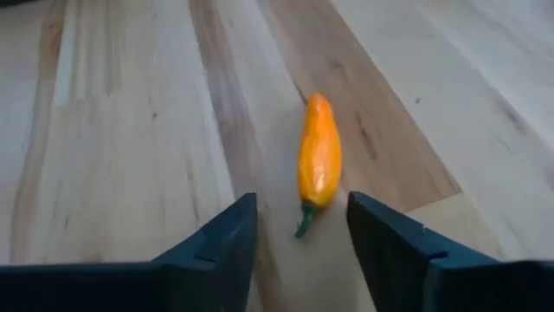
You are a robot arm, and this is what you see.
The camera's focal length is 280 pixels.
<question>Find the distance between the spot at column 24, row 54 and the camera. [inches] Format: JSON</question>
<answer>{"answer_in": 7.1}</answer>
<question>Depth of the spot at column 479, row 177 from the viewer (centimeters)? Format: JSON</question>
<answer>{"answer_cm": 11.2}</answer>
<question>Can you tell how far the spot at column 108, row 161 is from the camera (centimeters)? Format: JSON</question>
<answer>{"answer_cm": 13.3}</answer>
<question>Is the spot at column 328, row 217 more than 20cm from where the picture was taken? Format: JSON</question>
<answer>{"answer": false}</answer>
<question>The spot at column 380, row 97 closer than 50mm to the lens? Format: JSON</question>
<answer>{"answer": false}</answer>
